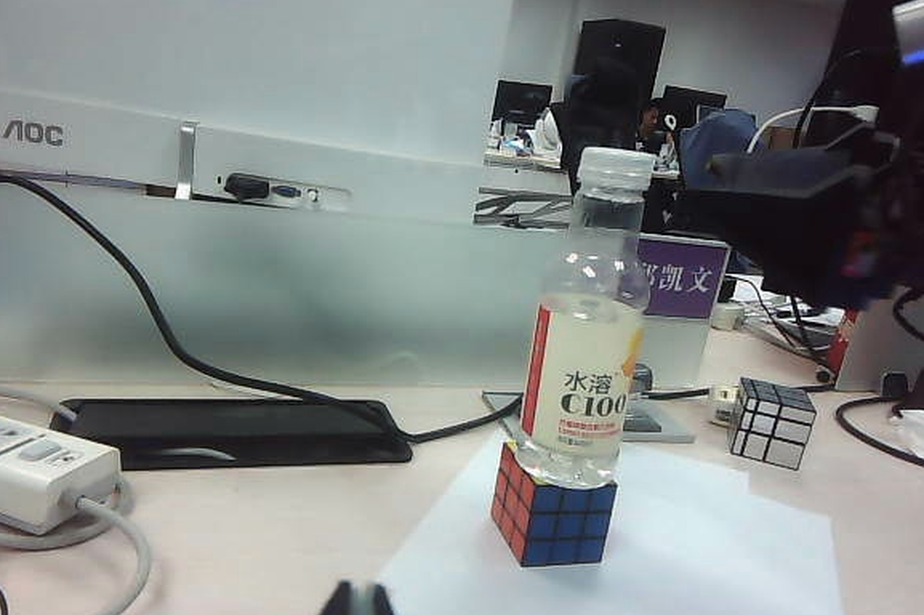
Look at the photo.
> When listing objects in order starting from the image's right edge, does the power strip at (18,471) come after or before the gripper?
1: before
2: after
2: after
> If the items were listed from top to bottom as they appear in the image, would the bottle at (586,341) come after the power strip?
1: no
2: yes
1: no
> If someone looked at this image through the back of the sheet, on which side of the bottle at (586,341) would they see the power strip, right or left?
1: right
2: left
1: right
